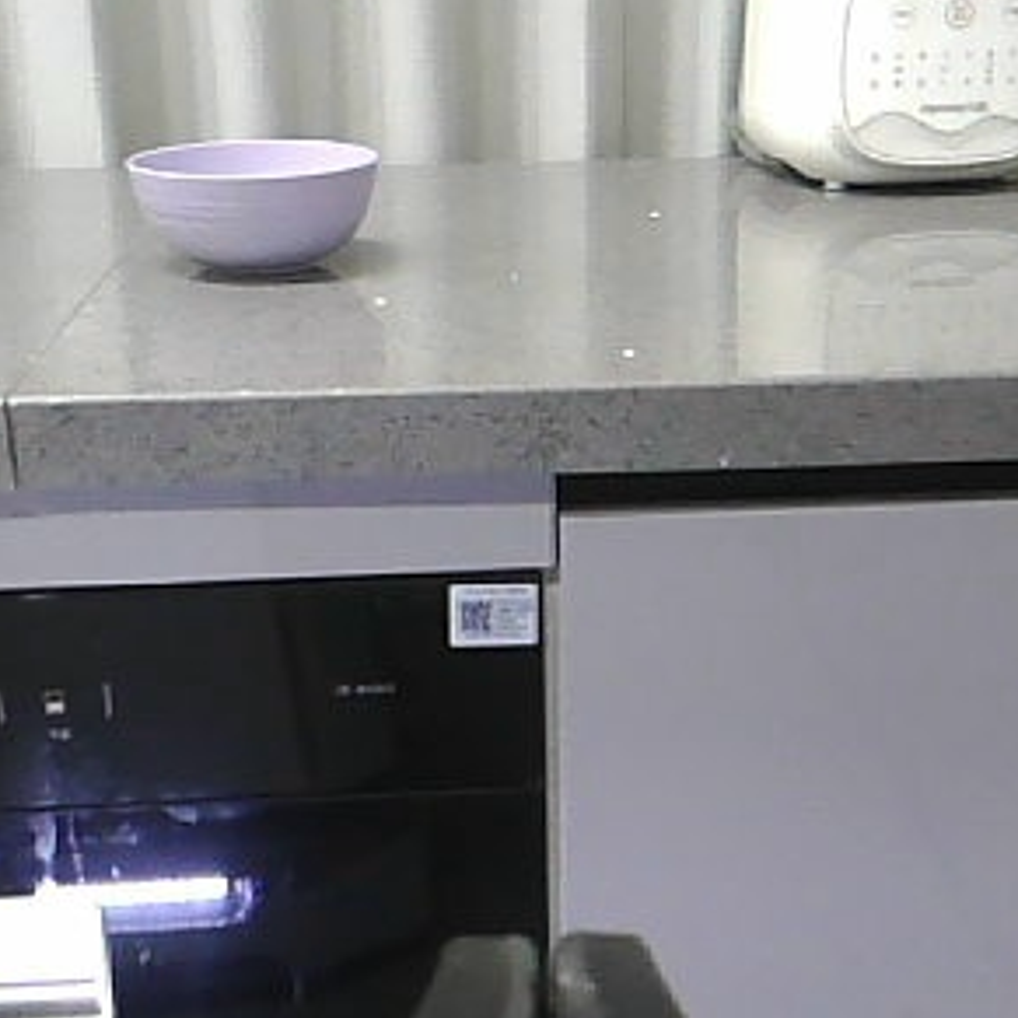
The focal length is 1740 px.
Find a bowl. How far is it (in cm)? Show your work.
Location: (250, 204)
Edge pixels: (141, 206), (365, 206)
Apparent size = 365 − 141 = 224 px
True size ≈ 11.5 cm
Distance = focal length × true size / apparent size = 1740 × 11.5 / 224 = 89.3 cm
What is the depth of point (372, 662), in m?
0.794
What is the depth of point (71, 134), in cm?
129.6
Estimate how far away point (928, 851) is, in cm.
84.5
